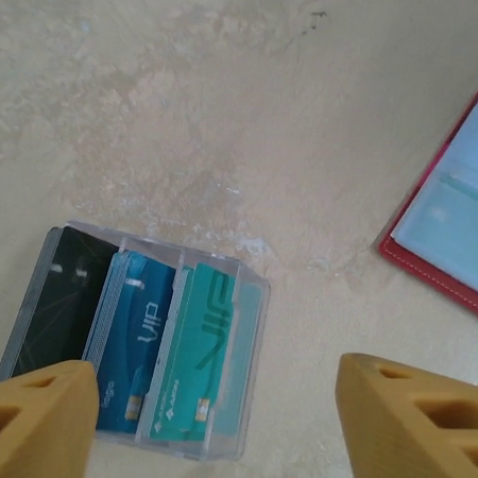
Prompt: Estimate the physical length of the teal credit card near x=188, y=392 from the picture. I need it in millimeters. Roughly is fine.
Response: 88

